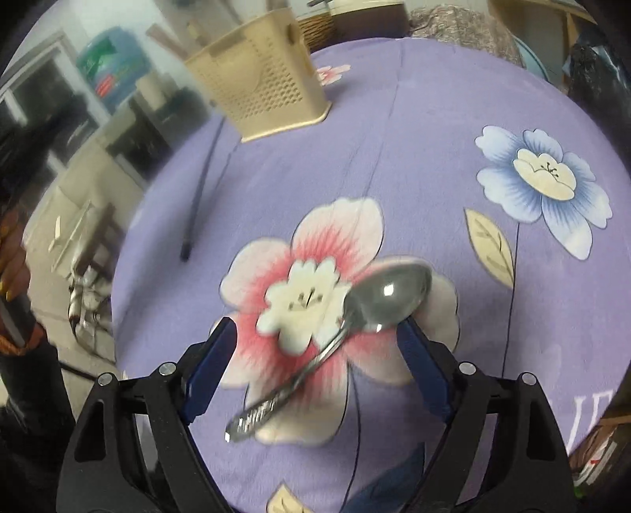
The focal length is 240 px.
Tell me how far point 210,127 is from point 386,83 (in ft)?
1.276

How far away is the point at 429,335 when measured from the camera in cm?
11.3

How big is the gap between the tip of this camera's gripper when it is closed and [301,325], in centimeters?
1.9

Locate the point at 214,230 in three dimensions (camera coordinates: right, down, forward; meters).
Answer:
(-0.103, -0.025, 0.230)

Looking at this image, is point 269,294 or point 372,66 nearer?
point 269,294

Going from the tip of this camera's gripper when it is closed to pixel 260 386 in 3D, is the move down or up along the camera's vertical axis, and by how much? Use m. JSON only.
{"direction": "down", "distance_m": 0.044}

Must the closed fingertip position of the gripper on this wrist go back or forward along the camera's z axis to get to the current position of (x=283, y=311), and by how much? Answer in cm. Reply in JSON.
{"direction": "forward", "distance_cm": 2.4}

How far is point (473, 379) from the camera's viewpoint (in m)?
0.061

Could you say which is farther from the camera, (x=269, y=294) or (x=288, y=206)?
(x=288, y=206)

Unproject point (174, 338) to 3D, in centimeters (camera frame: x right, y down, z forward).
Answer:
(-12.3, 7.3, 17.6)

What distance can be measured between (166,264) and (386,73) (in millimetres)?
424

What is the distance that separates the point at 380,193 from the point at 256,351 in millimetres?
142

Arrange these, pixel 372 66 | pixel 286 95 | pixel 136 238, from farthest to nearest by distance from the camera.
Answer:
pixel 372 66
pixel 136 238
pixel 286 95

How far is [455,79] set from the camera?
0.236 meters

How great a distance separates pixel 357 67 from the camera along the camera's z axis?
0.361 metres

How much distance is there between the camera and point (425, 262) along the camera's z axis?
135 mm

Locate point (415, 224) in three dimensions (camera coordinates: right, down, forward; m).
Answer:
(0.065, -0.020, 0.151)

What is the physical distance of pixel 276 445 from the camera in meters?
0.107

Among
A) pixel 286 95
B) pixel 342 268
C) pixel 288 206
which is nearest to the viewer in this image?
pixel 342 268

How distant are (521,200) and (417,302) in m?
0.119

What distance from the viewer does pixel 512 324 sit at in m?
0.095

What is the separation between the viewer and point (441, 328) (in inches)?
4.43

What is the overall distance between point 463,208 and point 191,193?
0.324 metres

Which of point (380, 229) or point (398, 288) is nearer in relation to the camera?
point (398, 288)

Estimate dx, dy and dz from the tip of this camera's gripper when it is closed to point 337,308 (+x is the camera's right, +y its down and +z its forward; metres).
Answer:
(0.012, -0.005, 0.013)

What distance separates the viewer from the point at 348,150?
0.219m
